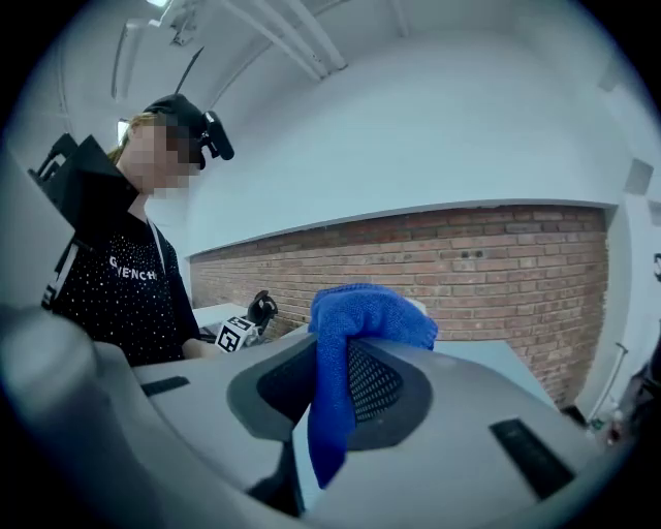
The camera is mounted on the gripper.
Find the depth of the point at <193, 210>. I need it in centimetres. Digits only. 233.9
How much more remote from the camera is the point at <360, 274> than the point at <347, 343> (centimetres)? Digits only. 81.9
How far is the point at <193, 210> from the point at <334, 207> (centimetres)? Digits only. 313.1
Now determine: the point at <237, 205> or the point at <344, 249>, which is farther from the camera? point at <237, 205>
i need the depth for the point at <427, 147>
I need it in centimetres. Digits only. 59.4
